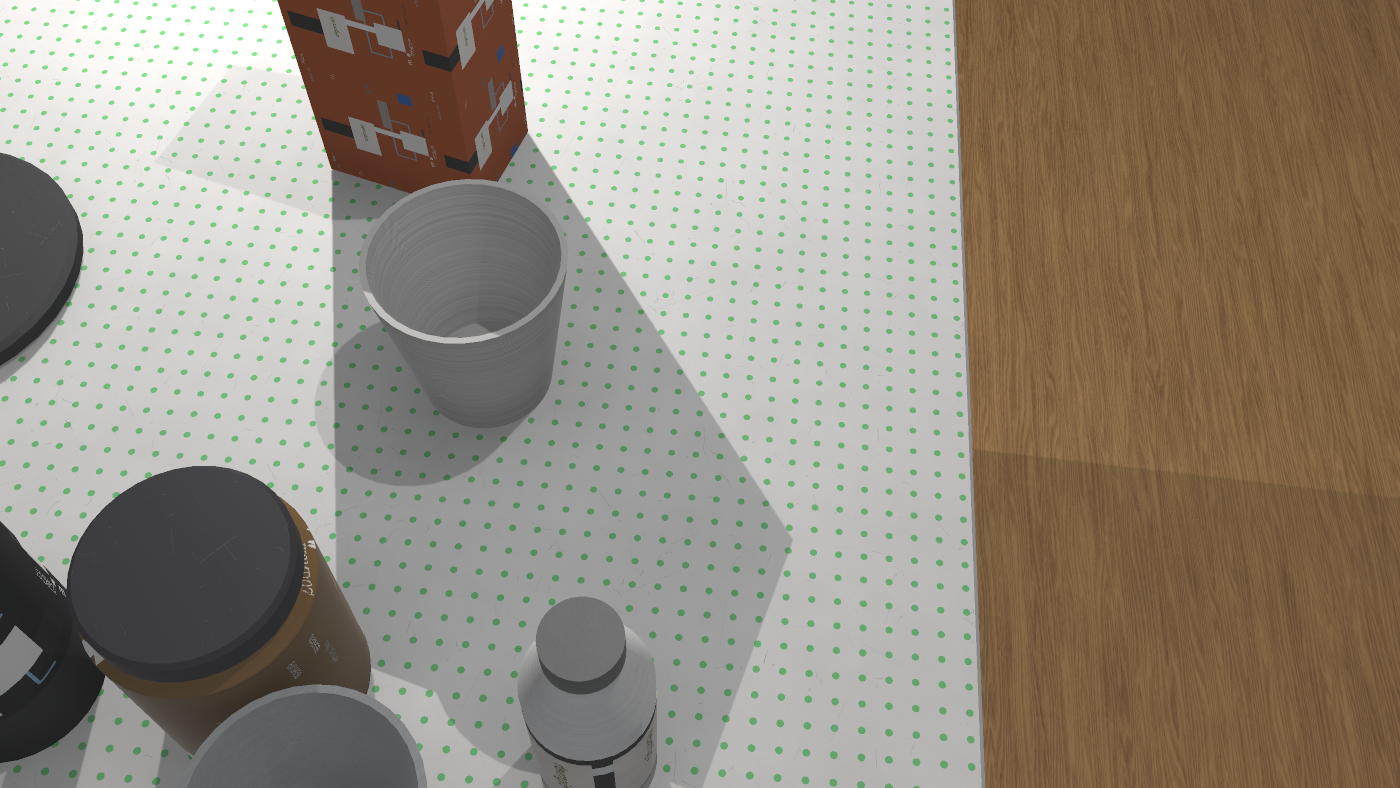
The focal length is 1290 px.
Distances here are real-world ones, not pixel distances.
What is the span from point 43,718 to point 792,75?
51.5 cm

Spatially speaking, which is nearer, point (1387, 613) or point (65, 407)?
point (65, 407)

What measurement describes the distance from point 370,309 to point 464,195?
0.106 m

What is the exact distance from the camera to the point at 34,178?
2.269 ft

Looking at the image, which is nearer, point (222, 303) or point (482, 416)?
point (482, 416)

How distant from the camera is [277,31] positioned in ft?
2.543

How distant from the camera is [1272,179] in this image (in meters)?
1.704

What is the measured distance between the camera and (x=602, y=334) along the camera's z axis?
664 mm

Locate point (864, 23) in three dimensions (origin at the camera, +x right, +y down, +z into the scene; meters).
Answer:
(0.101, -0.227, 0.791)

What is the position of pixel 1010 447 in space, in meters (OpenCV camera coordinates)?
(0.355, 0.061, 1.477)

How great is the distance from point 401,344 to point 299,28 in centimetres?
17.9

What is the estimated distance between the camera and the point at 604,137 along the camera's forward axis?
0.736 m

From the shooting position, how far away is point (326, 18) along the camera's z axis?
61.5cm

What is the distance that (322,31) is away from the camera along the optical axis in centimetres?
62.4

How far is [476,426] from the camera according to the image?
631 mm

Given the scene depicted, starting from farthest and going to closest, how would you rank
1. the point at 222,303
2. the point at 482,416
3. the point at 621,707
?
the point at 222,303, the point at 482,416, the point at 621,707

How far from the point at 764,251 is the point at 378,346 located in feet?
0.685
